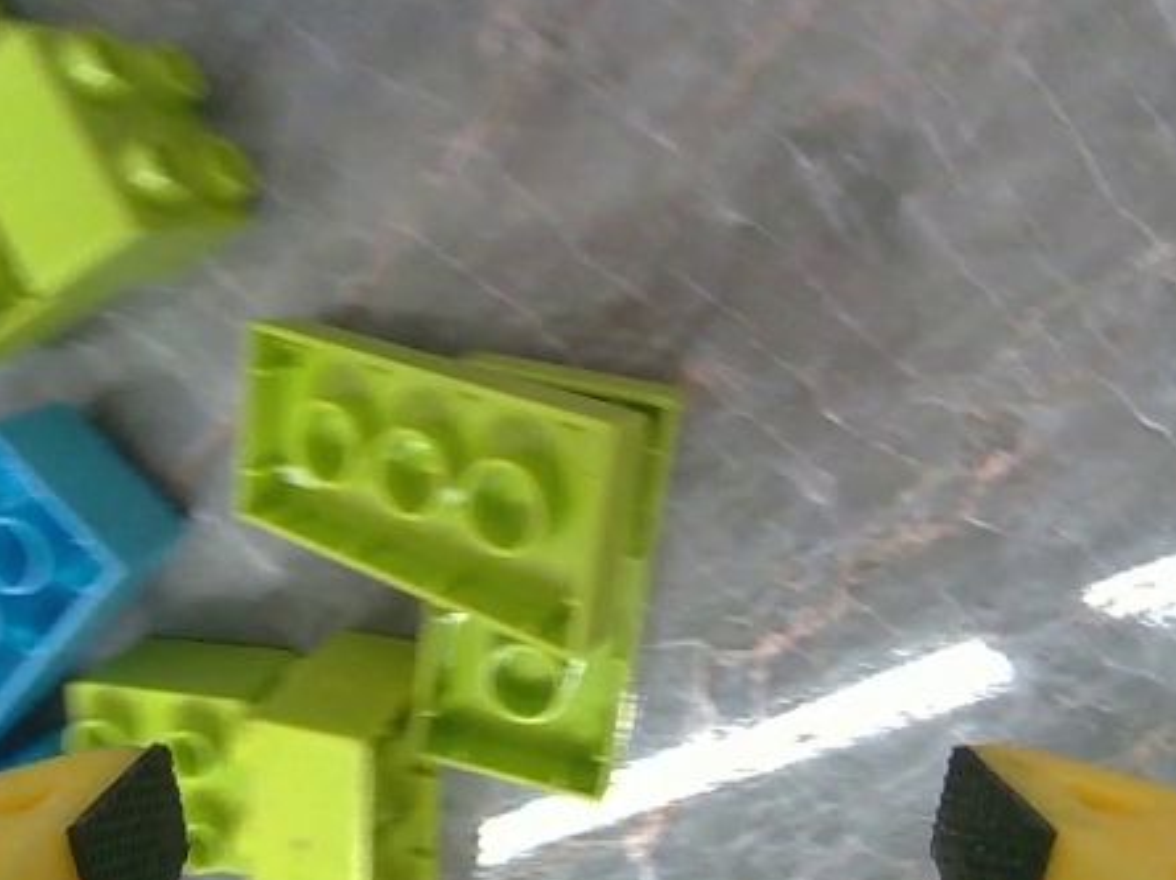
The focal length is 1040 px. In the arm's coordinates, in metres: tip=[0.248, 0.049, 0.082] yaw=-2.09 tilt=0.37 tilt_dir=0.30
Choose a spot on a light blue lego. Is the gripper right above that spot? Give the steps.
Light blue lego: pixel (40, 532)
Where the gripper would land: (679, 545)
Error right in the image ≈ -0.097 m
Error up in the image ≈ 0.001 m
Image right, in the arm's axes = (cos(yaw), sin(yaw)) = (cos(-2.09), sin(-2.09)) = (-0.496, -0.868)
Image up, in the arm's axes = (-sin(yaw), cos(yaw)) = (0.868, -0.496)
Move = error right · image right + error up · image up = -0.097 · (-0.496, -0.868) + 0.001 · (0.868, -0.496) = (0.049, 0.084) m
Goal = tip + move = (0.248, 0.049) + (0.049, 0.084) = (0.297, 0.133) m
Distance to move = √(0.049² + 0.084²) = 0.097 m
Lined up (within 0.02 m)? 0.097 ≥ 0.02, so no
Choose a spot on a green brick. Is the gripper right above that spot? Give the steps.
Green brick: pixel (469, 484)
Where the gripper would land: (679, 545)
Error right in the image ≈ -0.025 m
Error up in the image ≈ 0.014 m
Image right, in the arm's axes = (cos(yaw), sin(yaw)) = (cos(-2.09), sin(-2.09)) = (-0.496, -0.868)
Image up, in the arm's axes = (-sin(yaw), cos(yaw)) = (0.868, -0.496)
Move = error right · image right + error up · image up = -0.025 · (-0.496, -0.868) + 0.014 · (0.868, -0.496) = (0.025, 0.015) m
Goal = tip + move = (0.248, 0.049) + (0.025, 0.015) = (0.273, 0.064) m
Distance to move = √(0.025² + 0.015²) = 0.029 m
Lined up (within 0.02 m)? 0.029 ≥ 0.02, so no
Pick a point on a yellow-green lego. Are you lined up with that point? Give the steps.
Yellow-green lego: pixel (75, 133)
Where the gripper would land: (679, 545)
Error right in the image ≈ -0.075 m
Error up in the image ≈ 0.061 m
Image right, in the arm's axes = (cos(yaw), sin(yaw)) = (cos(-2.09), sin(-2.09)) = (-0.496, -0.868)
Image up, in the arm's axes = (-sin(yaw), cos(yaw)) = (0.868, -0.496)
Move = error right · image right + error up · image up = -0.075 · (-0.496, -0.868) + 0.061 · (0.868, -0.496) = (0.090, 0.035) m
Goal = tip + move = (0.248, 0.049) + (0.090, 0.035) = (0.338, 0.084) m
Distance to move = √(0.090² + 0.035²) = 0.097 m
Lined up (within 0.02 m)? 0.097 ≥ 0.02, so no
